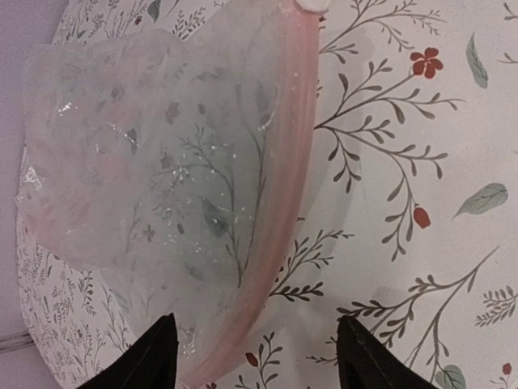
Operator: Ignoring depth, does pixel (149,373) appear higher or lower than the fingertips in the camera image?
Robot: lower
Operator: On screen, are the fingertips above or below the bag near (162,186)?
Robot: below
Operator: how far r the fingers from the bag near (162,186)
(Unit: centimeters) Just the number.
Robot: 13.4
